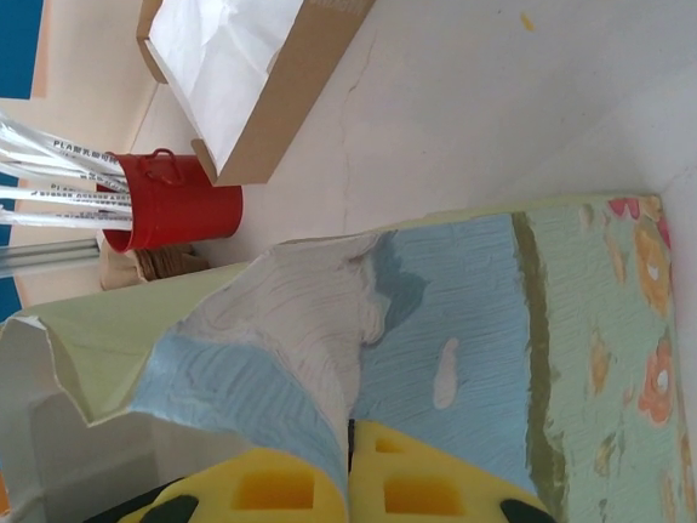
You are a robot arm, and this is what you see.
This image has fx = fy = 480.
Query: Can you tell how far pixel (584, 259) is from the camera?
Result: About 0.184 m.
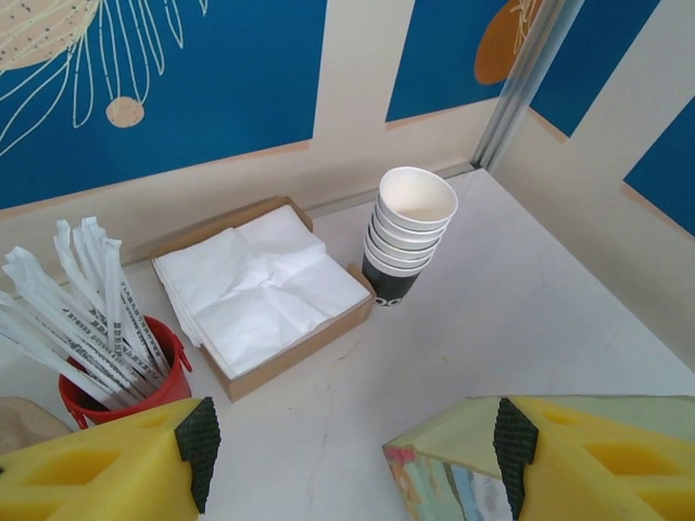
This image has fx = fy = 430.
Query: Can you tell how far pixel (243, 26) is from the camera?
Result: About 0.437 m.
